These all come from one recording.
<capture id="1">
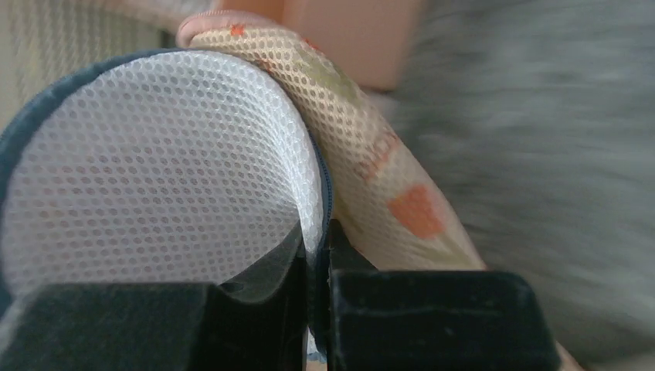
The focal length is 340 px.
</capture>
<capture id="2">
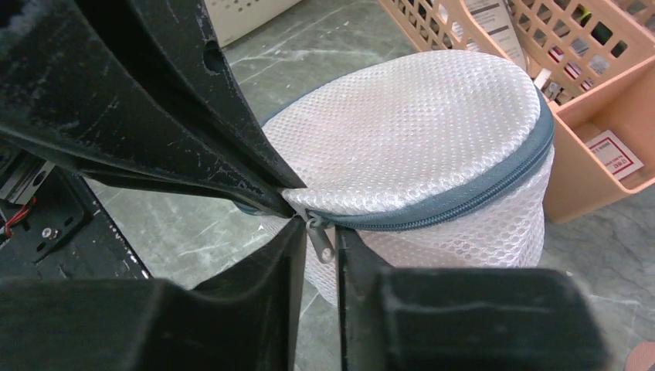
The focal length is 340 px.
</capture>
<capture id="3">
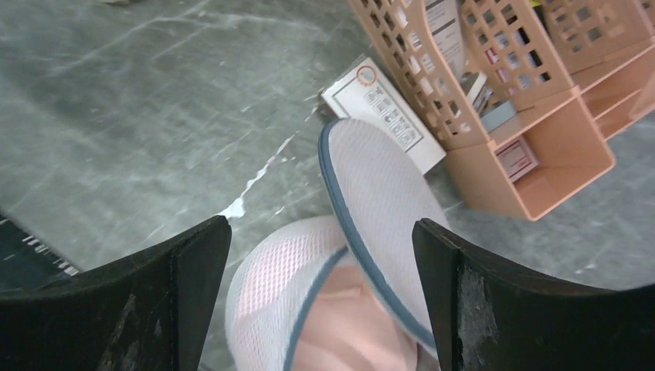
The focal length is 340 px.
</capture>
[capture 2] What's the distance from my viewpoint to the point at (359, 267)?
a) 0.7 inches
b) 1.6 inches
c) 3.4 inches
c
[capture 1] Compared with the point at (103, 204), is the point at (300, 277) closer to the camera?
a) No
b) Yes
b
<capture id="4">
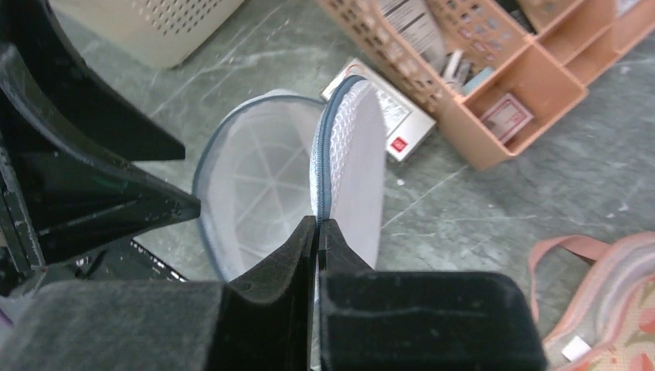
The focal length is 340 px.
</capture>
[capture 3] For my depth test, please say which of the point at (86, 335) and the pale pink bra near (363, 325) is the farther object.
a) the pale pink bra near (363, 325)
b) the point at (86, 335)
a
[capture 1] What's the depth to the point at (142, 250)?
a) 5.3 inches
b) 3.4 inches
a
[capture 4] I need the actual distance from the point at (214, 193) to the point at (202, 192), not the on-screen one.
0.3 inches
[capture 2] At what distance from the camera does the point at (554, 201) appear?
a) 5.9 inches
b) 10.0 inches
b
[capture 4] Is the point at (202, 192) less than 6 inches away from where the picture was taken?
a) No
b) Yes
a
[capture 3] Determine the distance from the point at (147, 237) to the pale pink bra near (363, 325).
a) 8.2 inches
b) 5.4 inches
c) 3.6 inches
a
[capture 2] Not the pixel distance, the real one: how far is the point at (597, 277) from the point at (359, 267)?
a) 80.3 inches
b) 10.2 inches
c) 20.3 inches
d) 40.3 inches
b
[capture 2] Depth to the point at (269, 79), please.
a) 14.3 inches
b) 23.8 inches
a
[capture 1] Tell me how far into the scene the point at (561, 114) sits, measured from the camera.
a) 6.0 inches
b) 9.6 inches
a
